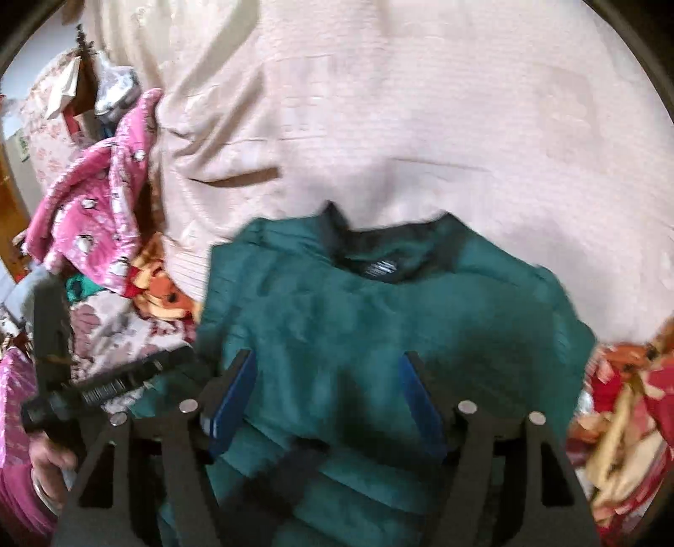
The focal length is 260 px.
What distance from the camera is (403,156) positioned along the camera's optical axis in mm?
245

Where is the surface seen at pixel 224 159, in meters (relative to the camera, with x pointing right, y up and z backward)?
(-0.173, 0.221, -0.379)

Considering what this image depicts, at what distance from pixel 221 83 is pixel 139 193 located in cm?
37.3

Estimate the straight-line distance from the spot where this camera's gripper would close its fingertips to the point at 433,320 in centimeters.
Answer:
12.8

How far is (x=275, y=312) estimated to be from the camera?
27.9cm

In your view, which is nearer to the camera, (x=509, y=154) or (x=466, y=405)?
(x=466, y=405)

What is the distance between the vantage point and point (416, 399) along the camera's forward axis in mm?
91

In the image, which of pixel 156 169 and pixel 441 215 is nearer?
pixel 441 215

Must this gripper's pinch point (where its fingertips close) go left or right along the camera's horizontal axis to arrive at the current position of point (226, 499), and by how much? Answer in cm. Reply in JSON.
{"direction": "left", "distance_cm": 8.8}

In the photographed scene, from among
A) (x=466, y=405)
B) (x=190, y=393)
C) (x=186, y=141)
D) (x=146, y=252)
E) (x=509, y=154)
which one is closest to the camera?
(x=466, y=405)

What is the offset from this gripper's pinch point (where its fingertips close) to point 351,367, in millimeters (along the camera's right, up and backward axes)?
(21, -32, -85)

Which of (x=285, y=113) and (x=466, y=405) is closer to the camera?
(x=466, y=405)

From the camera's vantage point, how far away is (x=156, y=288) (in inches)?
17.42

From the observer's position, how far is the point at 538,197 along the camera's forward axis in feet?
0.622

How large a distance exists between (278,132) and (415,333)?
0.953ft

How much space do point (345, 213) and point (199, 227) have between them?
353mm

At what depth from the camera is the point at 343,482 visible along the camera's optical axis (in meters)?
0.165

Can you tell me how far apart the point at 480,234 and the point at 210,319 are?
1.142ft

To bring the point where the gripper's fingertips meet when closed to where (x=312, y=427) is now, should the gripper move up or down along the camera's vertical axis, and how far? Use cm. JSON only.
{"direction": "down", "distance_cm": 8.7}

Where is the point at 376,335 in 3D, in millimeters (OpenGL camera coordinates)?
(44, -42, -220)

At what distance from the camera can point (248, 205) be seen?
0.375m

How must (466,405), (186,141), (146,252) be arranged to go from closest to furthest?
(466,405), (186,141), (146,252)

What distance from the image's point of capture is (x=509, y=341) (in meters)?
0.184

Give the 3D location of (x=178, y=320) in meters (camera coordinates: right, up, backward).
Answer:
(-0.277, -0.062, -0.430)

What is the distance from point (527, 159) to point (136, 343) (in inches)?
26.47

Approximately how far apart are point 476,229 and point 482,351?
133 mm

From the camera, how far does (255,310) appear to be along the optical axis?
0.967 feet
